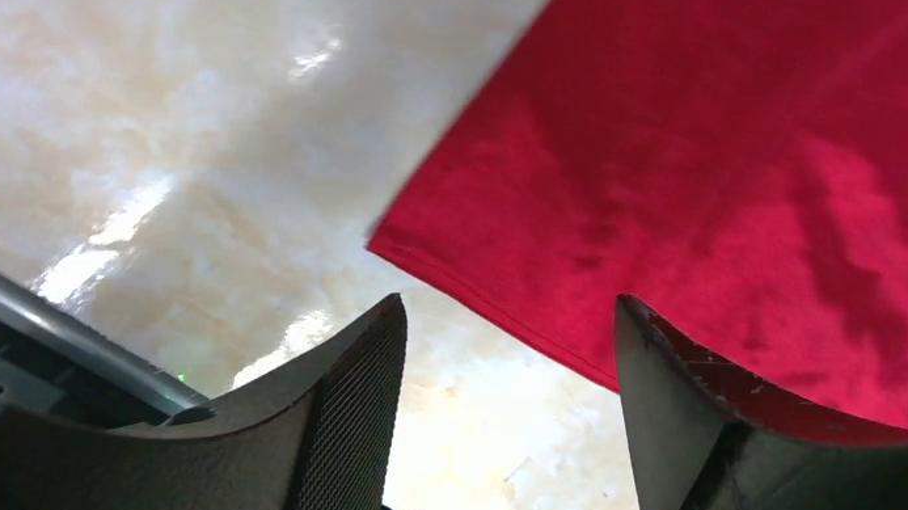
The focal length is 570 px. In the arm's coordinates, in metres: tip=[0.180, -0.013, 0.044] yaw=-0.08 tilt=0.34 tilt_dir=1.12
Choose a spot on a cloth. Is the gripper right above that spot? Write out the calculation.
Cloth: pixel (748, 147)
Where the gripper would land: (495, 238)
Error right in the picture ≈ 0.076 m
Error up in the picture ≈ 0.028 m
Picture right, in the arm's axes = (cos(yaw), sin(yaw)) = (cos(-0.08), sin(-0.08)) = (0.997, -0.080)
Picture up, in the arm's axes = (-sin(yaw), cos(yaw)) = (0.080, 0.997)
Move = error right · picture right + error up · picture up = 0.076 · (0.997, -0.080) + 0.028 · (0.080, 0.997) = (0.078, 0.022) m
Goal = tip + move = (0.180, -0.013) + (0.078, 0.022) = (0.258, 0.009) m
Length of the move = √(0.078² + 0.022²) = 0.081 m
Lined up (within 0.02 m)? 0.081 ≥ 0.02, so no
